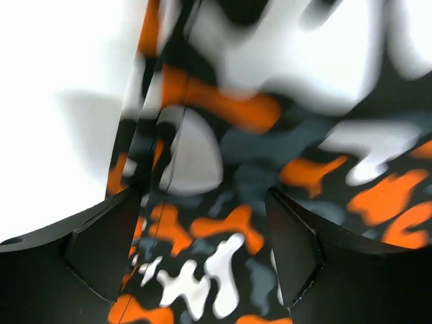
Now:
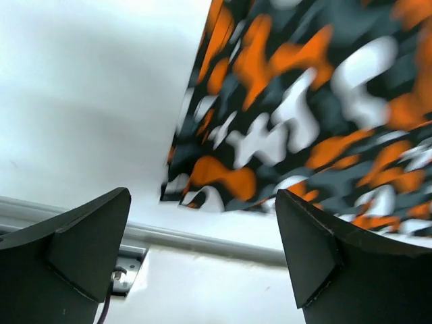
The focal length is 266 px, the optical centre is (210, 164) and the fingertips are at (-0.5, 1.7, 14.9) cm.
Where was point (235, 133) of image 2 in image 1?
[163, 272]
